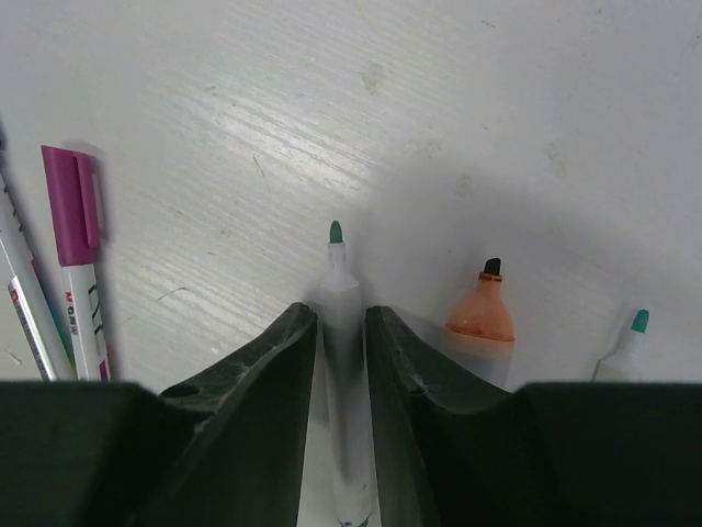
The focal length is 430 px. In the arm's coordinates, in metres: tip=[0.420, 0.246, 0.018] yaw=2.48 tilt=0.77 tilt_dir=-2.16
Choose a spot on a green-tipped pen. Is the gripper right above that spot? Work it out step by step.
Green-tipped pen: at (339, 289)
Where the gripper would land: (340, 314)
Offset right in the picture ≈ 0.000 m
Offset up in the picture ≈ 0.010 m
Picture right, in the arm's axes = (cos(yaw), sin(yaw)) = (cos(2.48), sin(2.48)) = (-0.789, 0.614)
Picture up, in the arm's axes = (-sin(yaw), cos(yaw)) = (-0.614, -0.789)
Move = offset right × picture right + offset up × picture up = 0.000 × (-0.789, 0.614) + 0.010 × (-0.614, -0.789) = (-0.006, -0.008) m
New position = tip + move = (0.420, 0.246) + (-0.006, -0.008) = (0.414, 0.238) m
Length of the move = √((-0.006)² + (-0.008)²) = 0.010 m
Lined up (within 0.02 m)? 0.010 < 0.02, so yes
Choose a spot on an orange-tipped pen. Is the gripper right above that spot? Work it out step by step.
Orange-tipped pen: at (480, 314)
Where the gripper would land: (340, 314)
Offset right in the picture ≈ 0.046 m
Offset up in the picture ≈ 0.003 m
Picture right, in the arm's axes = (cos(yaw), sin(yaw)) = (cos(2.48), sin(2.48)) = (-0.789, 0.614)
Picture up, in the arm's axes = (-sin(yaw), cos(yaw)) = (-0.614, -0.789)
Move = offset right × picture right + offset up × picture up = 0.046 × (-0.789, 0.614) + 0.003 × (-0.614, -0.789) = (-0.038, 0.026) m
New position = tip + move = (0.420, 0.246) + (-0.038, 0.026) = (0.382, 0.272) m
Length of the move = √((-0.038)² + 0.026²) = 0.046 m
Lined up (within 0.02 m)? 0.046 ≥ 0.02, so no
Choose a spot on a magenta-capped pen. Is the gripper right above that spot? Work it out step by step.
Magenta-capped pen: at (72, 208)
Where the gripper would land: (340, 314)
Offset right in the picture ≈ -0.091 m
Offset up in the picture ≈ 0.037 m
Picture right, in the arm's axes = (cos(yaw), sin(yaw)) = (cos(2.48), sin(2.48)) = (-0.789, 0.614)
Picture up, in the arm's axes = (-sin(yaw), cos(yaw)) = (-0.614, -0.789)
Move = offset right × picture right + offset up × picture up = -0.091 × (-0.789, 0.614) + 0.037 × (-0.614, -0.789) = (0.049, -0.085) m
New position = tip + move = (0.420, 0.246) + (0.049, -0.085) = (0.469, 0.161) m
Length of the move = √(0.049² + (-0.085)²) = 0.098 m
Lined up (within 0.02 m)? 0.098 ≥ 0.02, so no
